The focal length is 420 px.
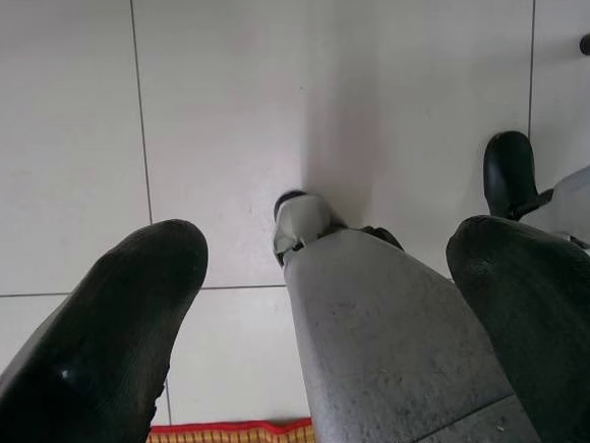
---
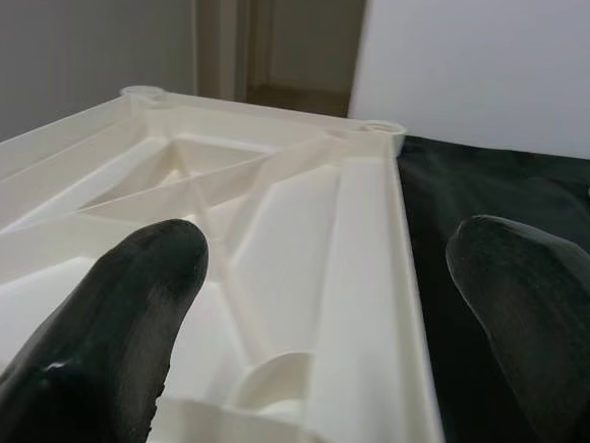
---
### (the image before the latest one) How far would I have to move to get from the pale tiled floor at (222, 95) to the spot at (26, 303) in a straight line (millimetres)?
~444 mm.

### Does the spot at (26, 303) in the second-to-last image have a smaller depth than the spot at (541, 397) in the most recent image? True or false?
False.

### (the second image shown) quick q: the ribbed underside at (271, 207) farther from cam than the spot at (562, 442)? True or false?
True.

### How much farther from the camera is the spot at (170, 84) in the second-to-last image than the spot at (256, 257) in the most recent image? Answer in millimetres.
313 mm.

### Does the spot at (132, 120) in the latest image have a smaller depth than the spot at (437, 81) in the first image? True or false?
True.

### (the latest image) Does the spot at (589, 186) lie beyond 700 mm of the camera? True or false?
False.

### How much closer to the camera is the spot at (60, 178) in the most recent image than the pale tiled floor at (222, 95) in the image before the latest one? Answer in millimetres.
247 mm.

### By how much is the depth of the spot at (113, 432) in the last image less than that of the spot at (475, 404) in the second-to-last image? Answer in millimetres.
37 mm.

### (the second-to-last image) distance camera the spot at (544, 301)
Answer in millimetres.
~68 mm.

